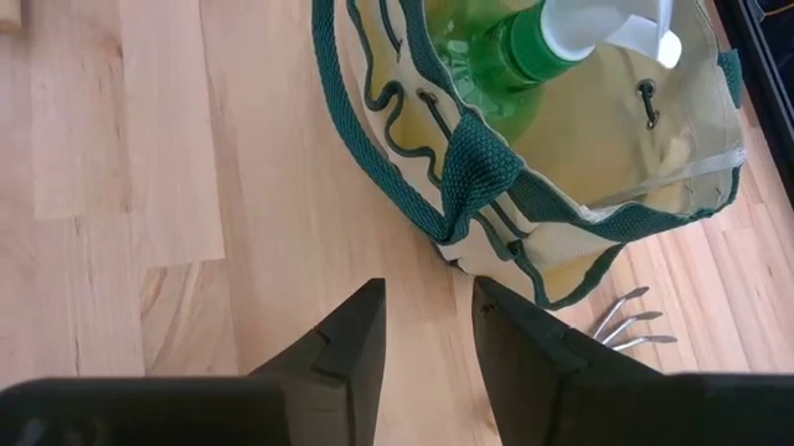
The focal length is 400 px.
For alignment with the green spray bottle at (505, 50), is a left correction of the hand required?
no
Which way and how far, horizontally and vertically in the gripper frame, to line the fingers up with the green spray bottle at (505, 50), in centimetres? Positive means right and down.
(5.0, -6.9)
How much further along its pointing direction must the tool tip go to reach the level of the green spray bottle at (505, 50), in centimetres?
14.3
